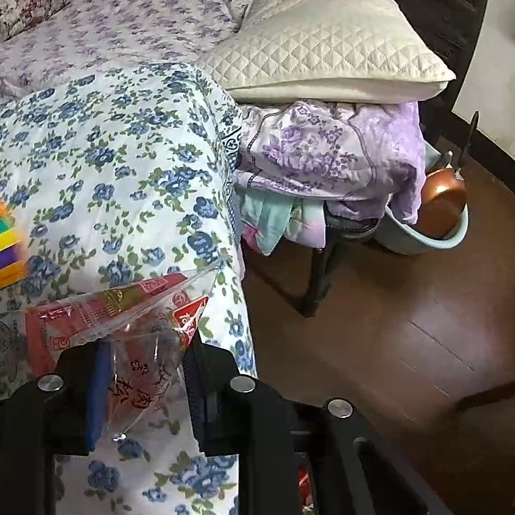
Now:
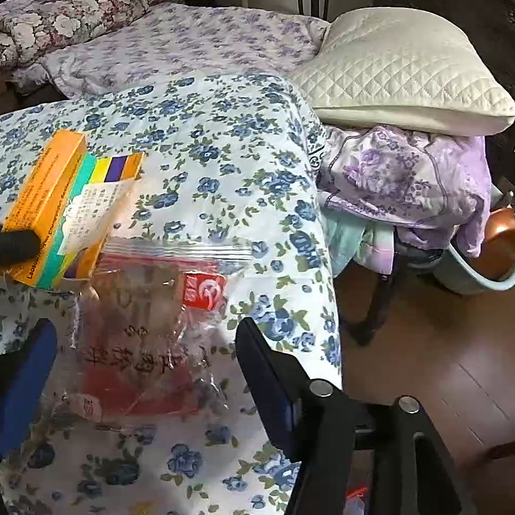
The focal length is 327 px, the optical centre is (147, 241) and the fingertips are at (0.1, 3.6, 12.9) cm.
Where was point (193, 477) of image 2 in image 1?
[113, 491]
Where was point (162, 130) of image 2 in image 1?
[59, 137]
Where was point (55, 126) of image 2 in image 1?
out of view
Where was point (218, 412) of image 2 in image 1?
[127, 430]
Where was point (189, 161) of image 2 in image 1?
[85, 167]
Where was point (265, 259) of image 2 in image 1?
[161, 266]
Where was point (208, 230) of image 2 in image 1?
[102, 241]
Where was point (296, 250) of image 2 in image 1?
[195, 253]
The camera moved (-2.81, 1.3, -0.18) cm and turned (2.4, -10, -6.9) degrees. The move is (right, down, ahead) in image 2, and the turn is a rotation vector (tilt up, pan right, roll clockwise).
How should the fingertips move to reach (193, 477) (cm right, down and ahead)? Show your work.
Match in image 1: (113, 491)
Lens distortion: too large to triangulate
Depth ≈ 11.0 cm
Right of the camera ≈ 1.9 cm
Down from the camera ≈ 9.9 cm
Offset = (right, down, depth) - fingertips = (1.9, 9.9, 11.0) - (0.1, 3.6, 12.9) = (1.8, 6.3, -1.9) cm
Between the fingers? no
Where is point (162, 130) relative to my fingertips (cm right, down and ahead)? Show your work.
Match in image 1: (59, 137)
Lens distortion: too large to triangulate
Depth ≈ 25.5 cm
Right of the camera ≈ 1.2 cm
Down from the camera ≈ -9.0 cm
Offset = (right, down, depth) - fingertips = (1.2, -9.0, 25.5) - (0.1, 3.6, 12.9) = (1.1, -12.6, 12.6) cm
Between the fingers? no
